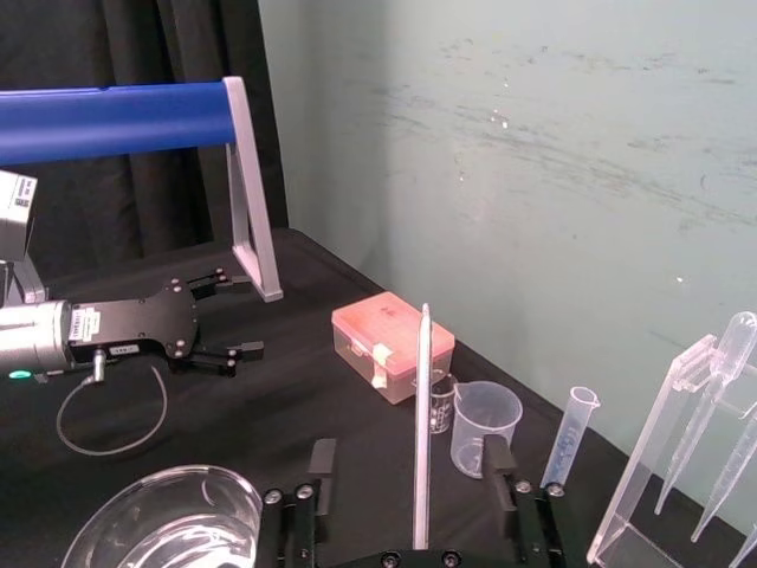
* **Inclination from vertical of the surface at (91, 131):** 13°
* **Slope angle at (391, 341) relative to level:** 1°
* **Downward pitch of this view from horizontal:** 30°
